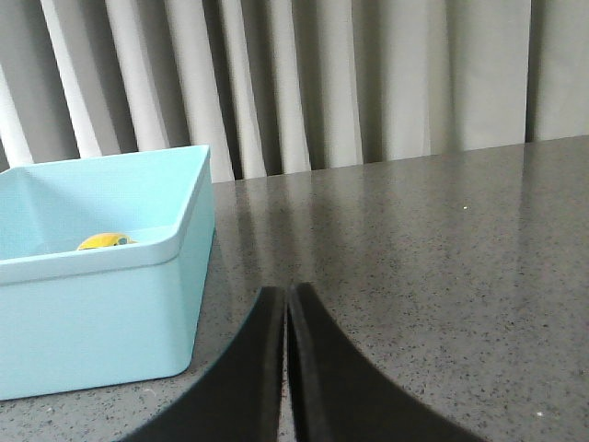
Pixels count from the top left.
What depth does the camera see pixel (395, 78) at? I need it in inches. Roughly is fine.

29

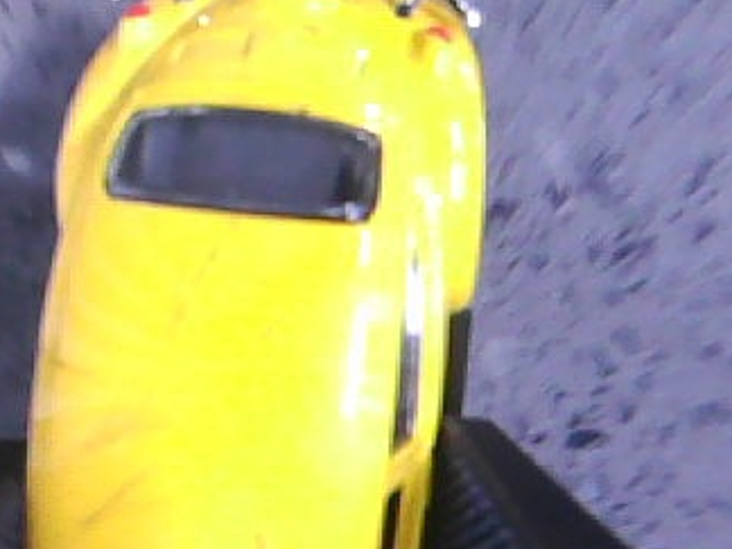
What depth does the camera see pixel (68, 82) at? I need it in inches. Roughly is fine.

6

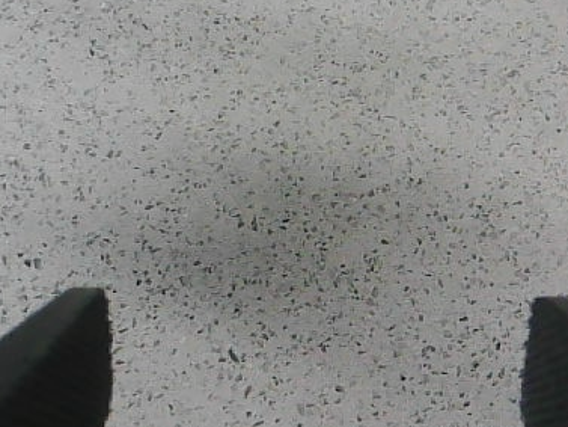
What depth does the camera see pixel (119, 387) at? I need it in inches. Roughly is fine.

11

